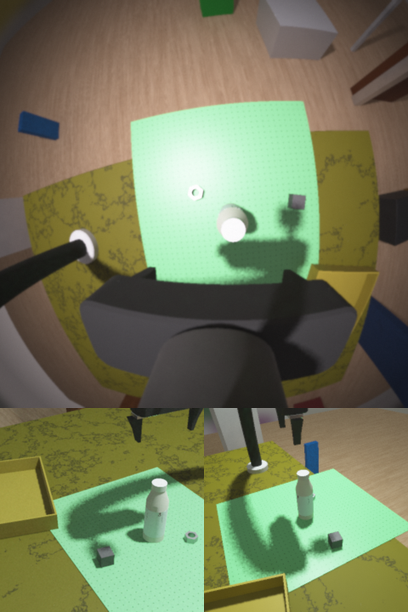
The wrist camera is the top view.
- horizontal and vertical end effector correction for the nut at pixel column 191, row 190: 5.6 cm left / 6.9 cm up
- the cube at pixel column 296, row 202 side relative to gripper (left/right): Right
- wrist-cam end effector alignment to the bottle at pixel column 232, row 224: 1.5 cm right / 2.8 cm up
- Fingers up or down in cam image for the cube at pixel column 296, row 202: Up
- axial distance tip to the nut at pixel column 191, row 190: 21.9 cm
